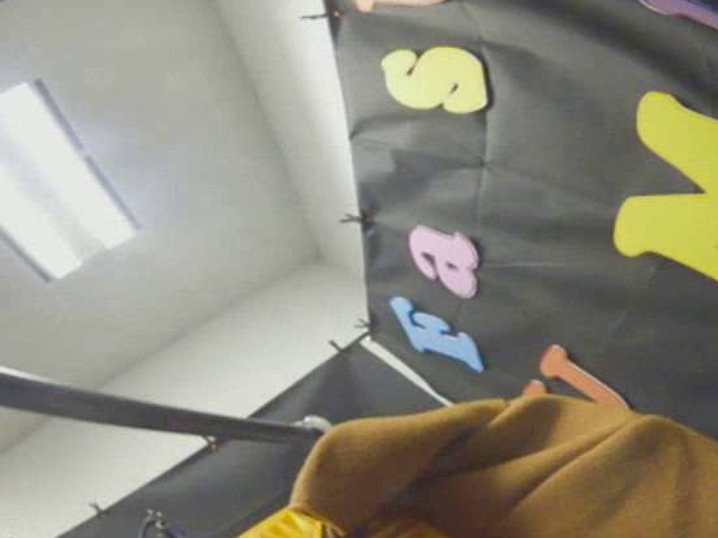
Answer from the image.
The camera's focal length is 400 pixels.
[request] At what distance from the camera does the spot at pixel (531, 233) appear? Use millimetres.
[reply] about 639 mm
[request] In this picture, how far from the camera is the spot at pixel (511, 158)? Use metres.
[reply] about 0.575 m
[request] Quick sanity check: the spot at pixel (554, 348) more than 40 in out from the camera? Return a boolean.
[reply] false
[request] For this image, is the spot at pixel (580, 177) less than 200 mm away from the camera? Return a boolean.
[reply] false
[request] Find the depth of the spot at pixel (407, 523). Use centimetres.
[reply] about 9.6 cm
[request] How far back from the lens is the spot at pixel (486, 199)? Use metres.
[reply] about 0.682 m
